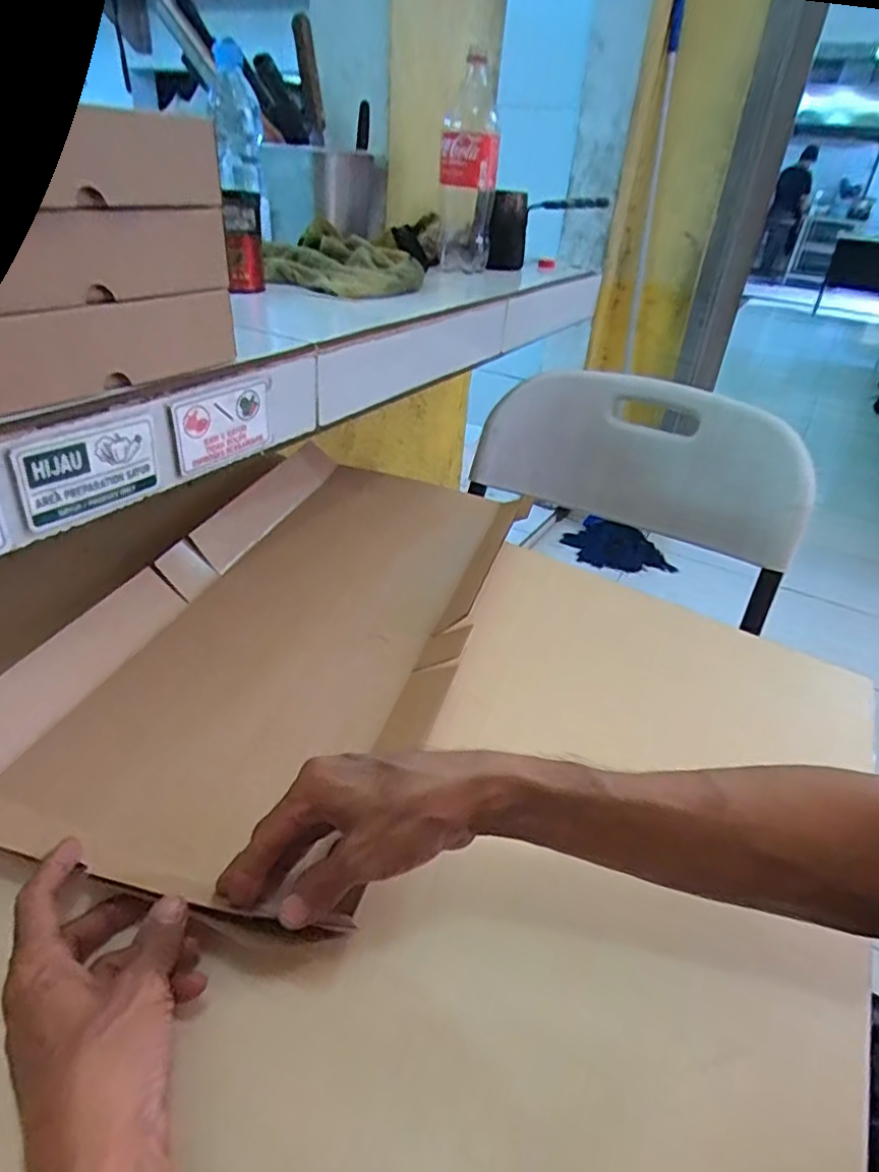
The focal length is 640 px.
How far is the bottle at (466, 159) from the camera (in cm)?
95.4
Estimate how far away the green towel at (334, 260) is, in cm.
83.9
